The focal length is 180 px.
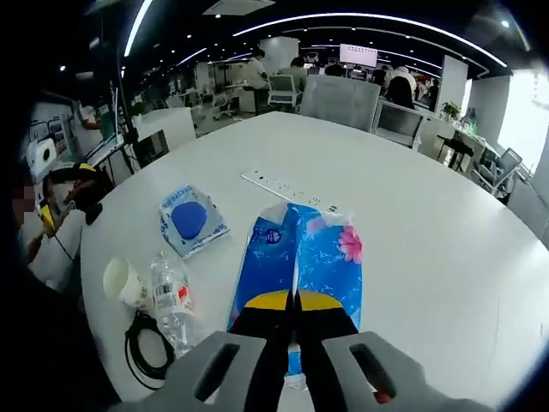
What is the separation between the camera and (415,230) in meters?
0.34

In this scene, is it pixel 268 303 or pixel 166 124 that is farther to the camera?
pixel 166 124

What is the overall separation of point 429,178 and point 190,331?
779mm

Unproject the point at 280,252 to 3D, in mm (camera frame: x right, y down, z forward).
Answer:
(-8, 40, 165)

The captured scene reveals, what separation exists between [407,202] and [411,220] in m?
0.07

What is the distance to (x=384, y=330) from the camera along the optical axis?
198 mm

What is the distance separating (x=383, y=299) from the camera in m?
0.24

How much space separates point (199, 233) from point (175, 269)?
0.333 ft

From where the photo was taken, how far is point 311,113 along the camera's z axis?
1.03 m

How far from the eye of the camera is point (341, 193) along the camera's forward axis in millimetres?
425

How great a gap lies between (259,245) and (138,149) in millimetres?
2162

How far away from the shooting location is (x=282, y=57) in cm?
308.2

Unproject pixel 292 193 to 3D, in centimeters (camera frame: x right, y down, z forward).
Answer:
(0.9, -3.6, 42.5)

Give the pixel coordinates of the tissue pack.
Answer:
(300, 266)

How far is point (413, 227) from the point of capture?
345 millimetres

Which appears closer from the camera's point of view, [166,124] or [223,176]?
[223,176]

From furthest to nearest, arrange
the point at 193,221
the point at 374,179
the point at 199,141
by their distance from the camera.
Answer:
1. the point at 199,141
2. the point at 374,179
3. the point at 193,221

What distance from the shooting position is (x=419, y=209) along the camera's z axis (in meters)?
0.39
